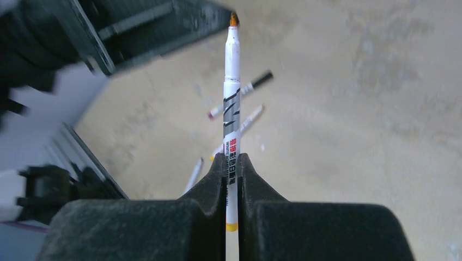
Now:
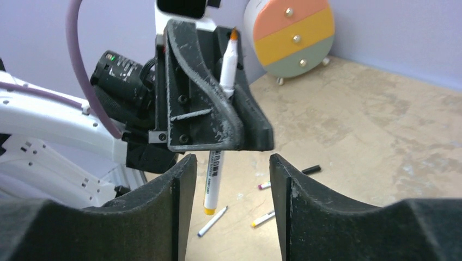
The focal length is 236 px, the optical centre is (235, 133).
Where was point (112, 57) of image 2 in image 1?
moved
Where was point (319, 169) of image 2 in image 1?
[271, 76]
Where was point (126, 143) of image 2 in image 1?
moved
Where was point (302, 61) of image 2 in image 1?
out of view
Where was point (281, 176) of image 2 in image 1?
on the gripper
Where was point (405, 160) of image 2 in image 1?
[363, 37]
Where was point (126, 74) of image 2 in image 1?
moved
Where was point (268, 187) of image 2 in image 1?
[220, 113]
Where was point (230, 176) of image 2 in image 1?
[175, 113]
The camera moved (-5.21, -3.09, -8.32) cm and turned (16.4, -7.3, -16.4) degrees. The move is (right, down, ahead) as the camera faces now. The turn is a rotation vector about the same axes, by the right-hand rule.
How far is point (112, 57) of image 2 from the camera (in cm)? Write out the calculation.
In image 1: it moved, so can't triangulate
Estimated depth ≈ 25.5 cm
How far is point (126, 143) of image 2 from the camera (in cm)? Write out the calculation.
In image 1: it moved, so can't triangulate
Estimated depth ≈ 28.2 cm
